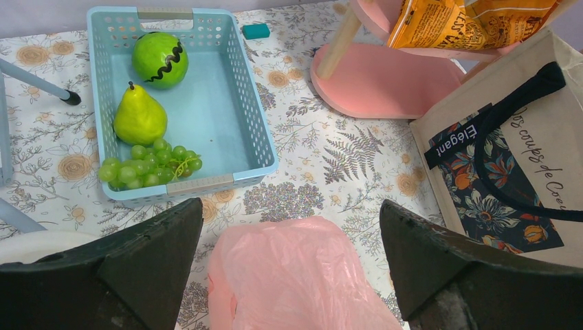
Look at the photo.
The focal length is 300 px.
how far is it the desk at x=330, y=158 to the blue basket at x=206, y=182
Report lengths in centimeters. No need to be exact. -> Just about 24 cm.
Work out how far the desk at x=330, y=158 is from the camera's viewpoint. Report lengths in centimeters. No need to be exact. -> Approximately 53 cm.
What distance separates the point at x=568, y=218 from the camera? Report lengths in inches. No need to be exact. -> Looks like 13 in.
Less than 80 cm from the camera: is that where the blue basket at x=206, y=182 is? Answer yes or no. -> Yes.
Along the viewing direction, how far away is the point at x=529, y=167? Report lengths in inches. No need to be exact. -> 16 in or so.
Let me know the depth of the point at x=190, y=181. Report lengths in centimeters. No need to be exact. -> Roughly 36 cm.
